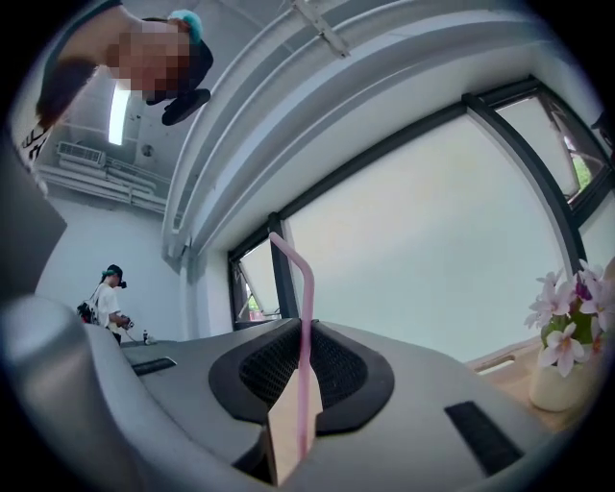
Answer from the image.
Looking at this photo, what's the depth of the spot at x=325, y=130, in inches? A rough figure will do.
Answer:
~24 inches
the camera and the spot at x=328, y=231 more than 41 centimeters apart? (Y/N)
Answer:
Y
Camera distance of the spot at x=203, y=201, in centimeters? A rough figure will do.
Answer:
~106 centimeters
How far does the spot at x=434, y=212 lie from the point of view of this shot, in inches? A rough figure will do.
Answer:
~22 inches
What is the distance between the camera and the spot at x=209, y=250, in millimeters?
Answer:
~1460 millimeters
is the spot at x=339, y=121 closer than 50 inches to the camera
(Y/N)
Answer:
Y
